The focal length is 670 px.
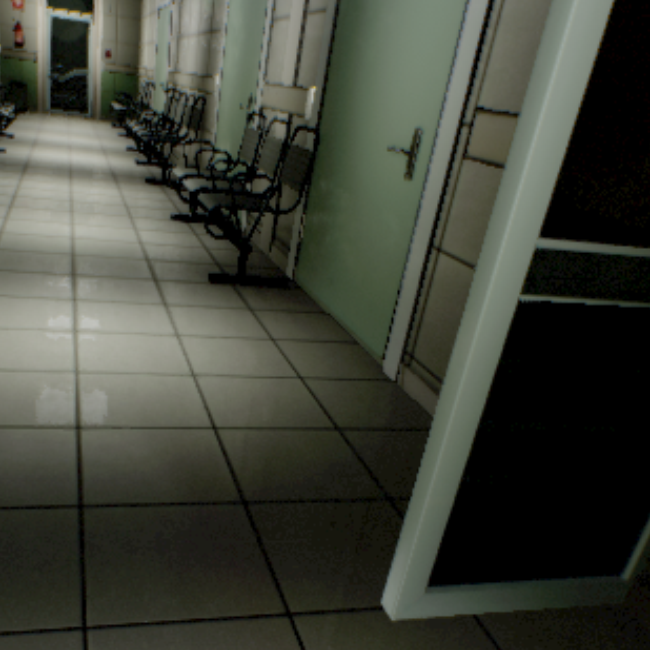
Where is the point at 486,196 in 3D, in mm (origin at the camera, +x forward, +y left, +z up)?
(2765, -593, 458)

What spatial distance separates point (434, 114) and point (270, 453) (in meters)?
1.67

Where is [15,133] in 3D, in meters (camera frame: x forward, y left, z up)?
(10.91, 5.01, 3.01)

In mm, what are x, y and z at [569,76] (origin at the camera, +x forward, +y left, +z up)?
(1310, -409, 411)

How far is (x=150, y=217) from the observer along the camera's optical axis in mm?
6117

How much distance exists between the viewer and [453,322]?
2.90 meters

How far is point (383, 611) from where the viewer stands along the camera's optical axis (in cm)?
168

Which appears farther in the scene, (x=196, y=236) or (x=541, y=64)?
(x=196, y=236)

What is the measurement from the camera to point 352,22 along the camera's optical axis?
4.09 m

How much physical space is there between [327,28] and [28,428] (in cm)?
321

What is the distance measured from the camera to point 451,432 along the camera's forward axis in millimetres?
1502

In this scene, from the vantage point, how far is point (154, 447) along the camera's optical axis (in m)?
2.26

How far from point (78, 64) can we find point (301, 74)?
12467 millimetres

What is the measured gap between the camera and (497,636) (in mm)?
1677

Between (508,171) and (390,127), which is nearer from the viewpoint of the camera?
(508,171)

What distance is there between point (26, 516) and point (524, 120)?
61.1 inches

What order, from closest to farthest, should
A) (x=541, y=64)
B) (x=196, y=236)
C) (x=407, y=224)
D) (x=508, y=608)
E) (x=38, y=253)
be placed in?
(x=541, y=64) < (x=508, y=608) < (x=407, y=224) < (x=38, y=253) < (x=196, y=236)

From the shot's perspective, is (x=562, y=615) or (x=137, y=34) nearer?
(x=562, y=615)

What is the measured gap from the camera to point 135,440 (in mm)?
2283

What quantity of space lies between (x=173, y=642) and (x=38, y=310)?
7.84 ft

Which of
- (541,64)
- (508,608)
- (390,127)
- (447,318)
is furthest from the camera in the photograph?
(390,127)

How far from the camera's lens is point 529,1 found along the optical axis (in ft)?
8.69

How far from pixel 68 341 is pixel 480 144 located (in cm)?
193
